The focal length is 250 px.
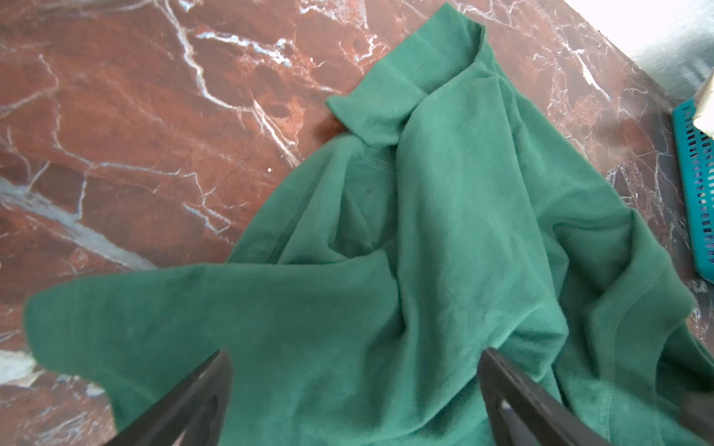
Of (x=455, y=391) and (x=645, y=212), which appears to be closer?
(x=455, y=391)

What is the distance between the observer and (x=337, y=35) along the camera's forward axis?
0.191m

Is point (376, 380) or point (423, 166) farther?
point (423, 166)

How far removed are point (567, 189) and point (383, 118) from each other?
0.144 metres

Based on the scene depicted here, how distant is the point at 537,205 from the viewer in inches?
7.16

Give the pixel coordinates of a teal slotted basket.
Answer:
(695, 193)

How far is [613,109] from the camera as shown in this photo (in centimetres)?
35.7

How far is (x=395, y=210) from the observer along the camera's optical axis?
171 mm

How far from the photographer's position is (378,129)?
170 mm

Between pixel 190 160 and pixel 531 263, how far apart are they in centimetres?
19.9

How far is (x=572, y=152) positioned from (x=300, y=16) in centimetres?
22.9

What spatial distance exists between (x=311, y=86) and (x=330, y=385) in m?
0.173

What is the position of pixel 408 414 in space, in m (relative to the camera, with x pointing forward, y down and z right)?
(0.120, 0.086, 0.025)

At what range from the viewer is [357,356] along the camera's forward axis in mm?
131

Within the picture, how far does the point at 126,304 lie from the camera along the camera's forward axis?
10.1cm

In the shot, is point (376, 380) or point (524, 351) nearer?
point (376, 380)

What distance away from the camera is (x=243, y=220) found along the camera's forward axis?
143 millimetres

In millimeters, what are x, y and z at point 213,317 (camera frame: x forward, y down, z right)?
(110, 39, -62)
